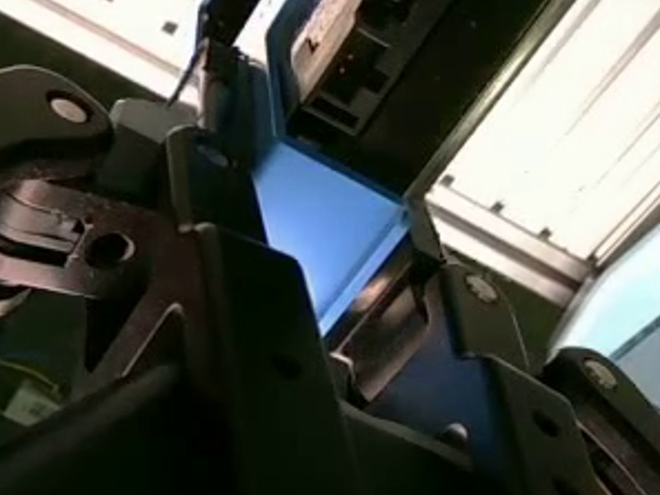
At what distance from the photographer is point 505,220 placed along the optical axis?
23.13 inches

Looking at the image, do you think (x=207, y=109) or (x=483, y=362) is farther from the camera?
(x=207, y=109)

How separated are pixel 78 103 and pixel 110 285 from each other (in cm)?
2.4

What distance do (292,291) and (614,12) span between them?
47.1 cm

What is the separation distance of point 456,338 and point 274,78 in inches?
2.09

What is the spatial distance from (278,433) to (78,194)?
0.042 m

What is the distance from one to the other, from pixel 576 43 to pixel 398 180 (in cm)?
42.4

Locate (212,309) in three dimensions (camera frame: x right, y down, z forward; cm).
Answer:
(-1.2, 0.6, 8.7)

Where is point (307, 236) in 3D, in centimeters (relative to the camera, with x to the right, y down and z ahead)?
(-0.4, -0.2, 13.2)

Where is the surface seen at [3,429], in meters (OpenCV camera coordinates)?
(-0.661, 0.370, 1.733)

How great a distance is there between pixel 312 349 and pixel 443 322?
36 mm

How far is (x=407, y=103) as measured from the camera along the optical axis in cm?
13.1

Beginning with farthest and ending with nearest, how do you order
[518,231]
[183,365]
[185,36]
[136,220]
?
[518,231] → [185,36] → [136,220] → [183,365]

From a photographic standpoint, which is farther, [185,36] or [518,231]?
[518,231]

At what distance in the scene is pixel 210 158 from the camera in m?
0.115

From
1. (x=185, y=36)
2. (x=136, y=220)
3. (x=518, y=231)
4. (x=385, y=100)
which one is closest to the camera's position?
(x=136, y=220)

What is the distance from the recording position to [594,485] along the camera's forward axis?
9.7 centimetres

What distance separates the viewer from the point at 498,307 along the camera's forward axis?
0.421 ft

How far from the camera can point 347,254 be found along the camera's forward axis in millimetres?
133

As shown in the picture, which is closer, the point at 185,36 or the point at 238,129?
the point at 238,129

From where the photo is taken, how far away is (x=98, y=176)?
0.351ft

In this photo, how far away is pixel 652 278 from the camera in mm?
573

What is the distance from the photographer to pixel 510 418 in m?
0.100
